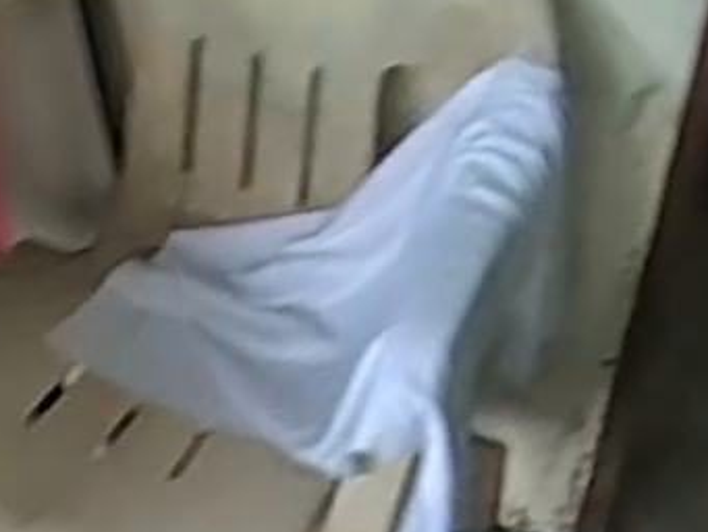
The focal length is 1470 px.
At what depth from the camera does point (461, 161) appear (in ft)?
3.844

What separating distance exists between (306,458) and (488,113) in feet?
1.026

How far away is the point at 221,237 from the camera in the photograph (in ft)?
4.524

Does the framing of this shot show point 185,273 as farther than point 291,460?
Yes

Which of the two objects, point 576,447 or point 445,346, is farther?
point 576,447

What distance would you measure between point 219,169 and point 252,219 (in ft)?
0.184

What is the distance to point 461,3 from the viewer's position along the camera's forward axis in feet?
4.006

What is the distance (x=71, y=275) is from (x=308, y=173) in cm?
23.4

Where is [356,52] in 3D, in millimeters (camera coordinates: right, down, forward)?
(2, -185, 1286)

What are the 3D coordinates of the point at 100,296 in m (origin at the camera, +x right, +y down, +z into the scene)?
(-0.236, 0.028, 1.370)

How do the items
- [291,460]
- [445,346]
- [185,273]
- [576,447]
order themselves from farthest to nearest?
[576,447]
[185,273]
[291,460]
[445,346]

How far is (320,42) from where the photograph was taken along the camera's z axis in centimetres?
129.4

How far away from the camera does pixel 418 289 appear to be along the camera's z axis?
1077mm

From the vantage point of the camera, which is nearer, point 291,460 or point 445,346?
point 445,346

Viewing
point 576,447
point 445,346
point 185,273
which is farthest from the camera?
point 576,447

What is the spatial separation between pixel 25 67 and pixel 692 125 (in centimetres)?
69.2

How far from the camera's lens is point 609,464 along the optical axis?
5.178 ft

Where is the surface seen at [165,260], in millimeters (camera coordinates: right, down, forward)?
(-178, -5, 1384)

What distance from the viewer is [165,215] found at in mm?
1416

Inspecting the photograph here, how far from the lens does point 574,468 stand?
1.577 metres

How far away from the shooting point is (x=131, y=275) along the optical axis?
1378mm

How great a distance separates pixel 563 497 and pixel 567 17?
1.888 ft

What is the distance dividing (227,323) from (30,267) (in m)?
0.183
